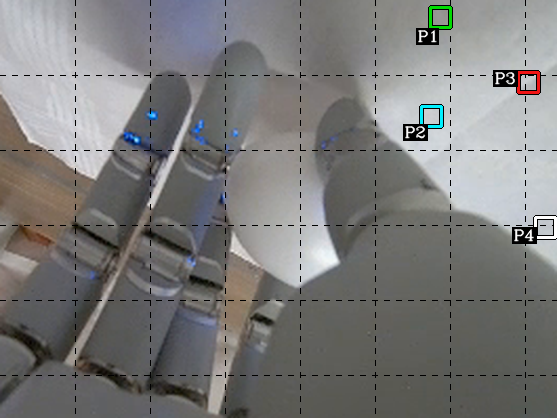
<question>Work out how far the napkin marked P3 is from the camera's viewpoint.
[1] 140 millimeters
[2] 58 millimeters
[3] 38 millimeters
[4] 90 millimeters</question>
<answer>1</answer>
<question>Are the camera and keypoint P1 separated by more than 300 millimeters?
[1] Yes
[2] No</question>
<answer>2</answer>
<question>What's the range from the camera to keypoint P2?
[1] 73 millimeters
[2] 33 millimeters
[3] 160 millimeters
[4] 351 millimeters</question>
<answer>3</answer>
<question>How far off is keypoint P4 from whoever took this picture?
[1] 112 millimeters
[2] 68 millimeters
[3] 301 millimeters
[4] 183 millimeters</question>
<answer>4</answer>
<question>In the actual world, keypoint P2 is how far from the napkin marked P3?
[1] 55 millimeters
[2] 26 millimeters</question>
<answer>2</answer>
